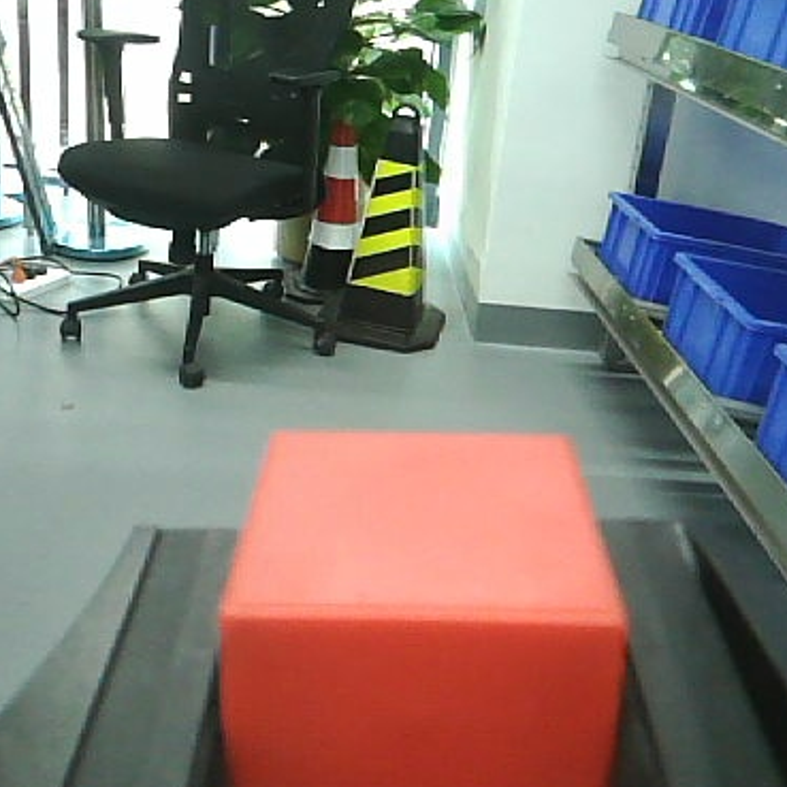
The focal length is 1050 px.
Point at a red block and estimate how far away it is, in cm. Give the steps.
Location: (427, 628)
Opposite edges: (222, 643), (625, 643)
Size in pixels = 625 - 222 = 403 px
Real size ~ 3.4 cm
Depth = focal length * real size / size in pixels = 1050 * 3.4 / 403 = 8.9 cm
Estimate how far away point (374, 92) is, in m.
2.708
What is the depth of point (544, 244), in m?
2.833
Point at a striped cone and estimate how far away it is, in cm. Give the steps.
Location: (335, 218)
Opposite edges: (321, 290), (353, 131)
Size in pixels = sqrt((353 - 321)**2 + (290 - 131)**2) = 162 px
Real size ~ 48.2 cm
Depth = focal length * real size / size in pixels = 1050 * 48.2 / 162 = 312.4 cm
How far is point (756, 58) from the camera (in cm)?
175.6
